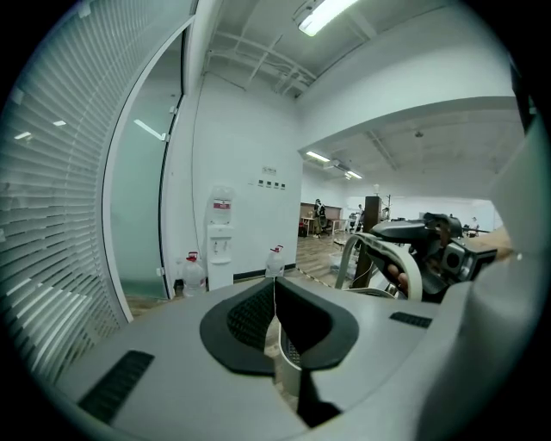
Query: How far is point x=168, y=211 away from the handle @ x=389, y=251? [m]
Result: about 1.781 m
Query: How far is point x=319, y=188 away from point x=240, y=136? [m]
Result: about 3.828 m
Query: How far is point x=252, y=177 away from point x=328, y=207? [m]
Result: about 4.199 m
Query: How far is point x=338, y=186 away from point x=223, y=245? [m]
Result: about 5.387 m
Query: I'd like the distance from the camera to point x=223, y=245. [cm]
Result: about 141.2 cm
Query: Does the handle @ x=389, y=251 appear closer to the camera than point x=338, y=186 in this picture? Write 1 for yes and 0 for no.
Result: 1
